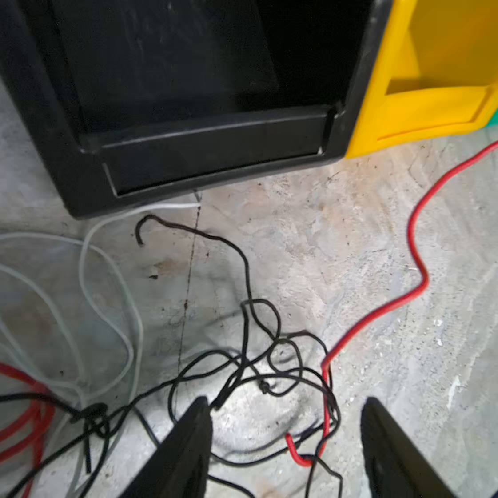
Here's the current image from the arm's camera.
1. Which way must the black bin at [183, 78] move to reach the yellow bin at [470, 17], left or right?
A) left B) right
B
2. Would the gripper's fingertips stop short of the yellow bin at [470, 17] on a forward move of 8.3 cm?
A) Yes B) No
A
